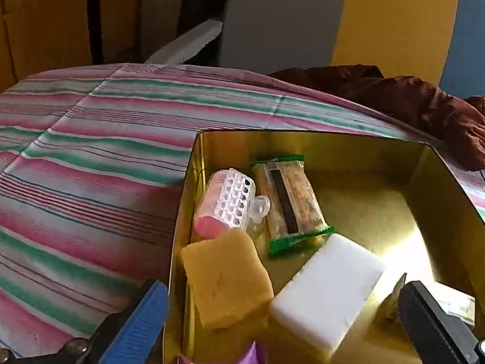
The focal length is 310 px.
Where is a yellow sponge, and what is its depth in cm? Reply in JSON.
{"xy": [227, 278], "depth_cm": 20.3}
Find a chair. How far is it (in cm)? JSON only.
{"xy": [384, 7], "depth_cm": 80.0}
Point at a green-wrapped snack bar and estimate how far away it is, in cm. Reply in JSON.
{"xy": [289, 203], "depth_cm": 28.5}
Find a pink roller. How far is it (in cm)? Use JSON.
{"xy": [225, 203], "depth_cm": 25.7}
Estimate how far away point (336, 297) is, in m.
0.212
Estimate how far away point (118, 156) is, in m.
0.337
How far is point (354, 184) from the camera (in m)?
0.351
